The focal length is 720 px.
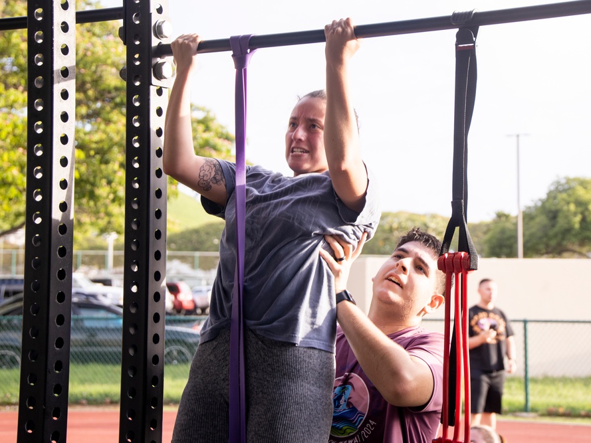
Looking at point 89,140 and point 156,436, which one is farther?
point 89,140

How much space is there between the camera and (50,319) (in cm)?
166

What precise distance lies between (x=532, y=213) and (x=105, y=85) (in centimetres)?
3271

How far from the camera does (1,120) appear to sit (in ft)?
29.2

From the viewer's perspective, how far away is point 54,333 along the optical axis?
1.68 metres

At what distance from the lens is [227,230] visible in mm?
1763

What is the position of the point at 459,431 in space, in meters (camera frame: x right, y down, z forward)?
(0.32, 0.41, 1.40)

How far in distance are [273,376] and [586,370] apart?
10462 mm

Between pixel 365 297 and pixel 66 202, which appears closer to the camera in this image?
pixel 66 202

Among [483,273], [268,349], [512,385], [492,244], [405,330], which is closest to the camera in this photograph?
[268,349]

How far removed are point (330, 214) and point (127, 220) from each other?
0.50 m

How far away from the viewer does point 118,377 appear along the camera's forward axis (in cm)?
920

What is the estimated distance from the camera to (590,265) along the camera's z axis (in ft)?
40.0

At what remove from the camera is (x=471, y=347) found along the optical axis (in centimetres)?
606

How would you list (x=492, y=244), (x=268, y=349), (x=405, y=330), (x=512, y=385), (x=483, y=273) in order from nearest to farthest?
(x=268, y=349), (x=405, y=330), (x=512, y=385), (x=483, y=273), (x=492, y=244)

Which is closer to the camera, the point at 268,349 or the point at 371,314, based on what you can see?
the point at 268,349

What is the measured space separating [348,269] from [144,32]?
0.79 meters

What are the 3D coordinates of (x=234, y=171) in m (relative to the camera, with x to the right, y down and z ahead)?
(-0.16, -0.13, 1.88)

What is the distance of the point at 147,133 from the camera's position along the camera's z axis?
1.76 metres

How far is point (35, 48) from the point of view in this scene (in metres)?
1.74

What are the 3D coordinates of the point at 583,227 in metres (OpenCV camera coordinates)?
(14.52, 0.30, 35.92)

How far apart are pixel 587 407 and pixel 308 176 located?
808 centimetres

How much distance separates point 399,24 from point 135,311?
915 millimetres
